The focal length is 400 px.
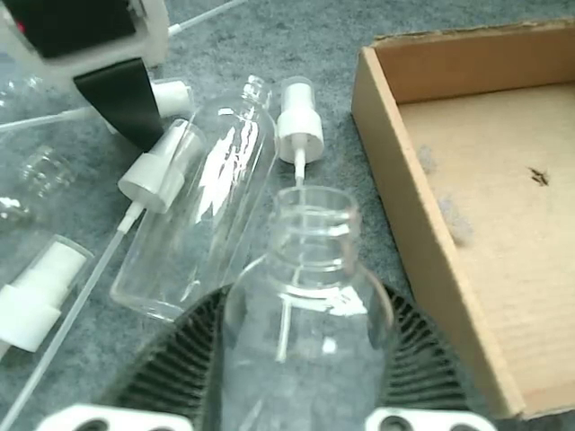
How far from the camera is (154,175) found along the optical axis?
0.176 m

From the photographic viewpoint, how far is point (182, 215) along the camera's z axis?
0.187 metres

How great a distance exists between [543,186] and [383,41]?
0.106 metres

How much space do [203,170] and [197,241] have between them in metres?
0.037

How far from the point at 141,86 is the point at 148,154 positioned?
44 millimetres

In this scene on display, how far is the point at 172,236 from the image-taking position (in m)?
0.182

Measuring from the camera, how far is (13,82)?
213 mm

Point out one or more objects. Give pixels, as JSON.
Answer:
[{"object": "clear bottle", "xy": [305, 268]}]

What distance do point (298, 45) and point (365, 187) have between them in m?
0.097

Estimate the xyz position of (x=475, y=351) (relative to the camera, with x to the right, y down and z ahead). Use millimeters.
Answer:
(56, 43, 128)

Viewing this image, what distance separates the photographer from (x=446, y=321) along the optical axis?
14.2cm

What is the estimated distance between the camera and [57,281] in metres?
0.160

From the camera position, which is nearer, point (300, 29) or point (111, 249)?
point (111, 249)

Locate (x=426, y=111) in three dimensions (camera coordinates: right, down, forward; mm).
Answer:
(68, -55, 215)

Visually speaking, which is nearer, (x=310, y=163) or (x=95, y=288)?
(x=95, y=288)

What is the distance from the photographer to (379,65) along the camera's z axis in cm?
17.5

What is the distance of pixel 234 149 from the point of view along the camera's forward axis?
202 millimetres

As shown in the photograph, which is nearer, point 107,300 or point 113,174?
point 107,300
